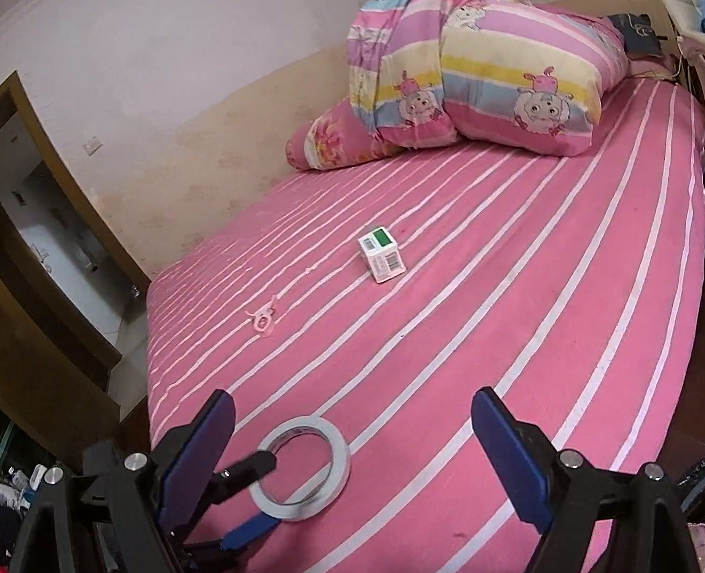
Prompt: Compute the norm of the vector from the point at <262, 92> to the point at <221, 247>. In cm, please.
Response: The direct distance between the point at <262, 92> and the point at <221, 247> works out to 111.9 cm.

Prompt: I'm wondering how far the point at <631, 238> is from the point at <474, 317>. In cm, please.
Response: The point at <474, 317> and the point at <631, 238> sit about 21.9 cm from each other.

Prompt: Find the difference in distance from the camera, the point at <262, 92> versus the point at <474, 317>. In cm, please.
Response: The additional distance from the camera to the point at <262, 92>, beyond the point at <474, 317>, is 127.5 cm.

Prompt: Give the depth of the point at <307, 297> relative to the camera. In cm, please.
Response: Relative to the camera, the point at <307, 297> sits at a depth of 48.8 cm.

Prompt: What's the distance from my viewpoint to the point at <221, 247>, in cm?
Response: The point at <221, 247> lies at roughly 102.5 cm from the camera.

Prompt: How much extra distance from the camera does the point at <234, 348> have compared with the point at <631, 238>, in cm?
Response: Seen from the camera, the point at <234, 348> lies further off than the point at <631, 238> by about 20.3 cm.

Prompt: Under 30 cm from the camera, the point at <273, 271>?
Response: no

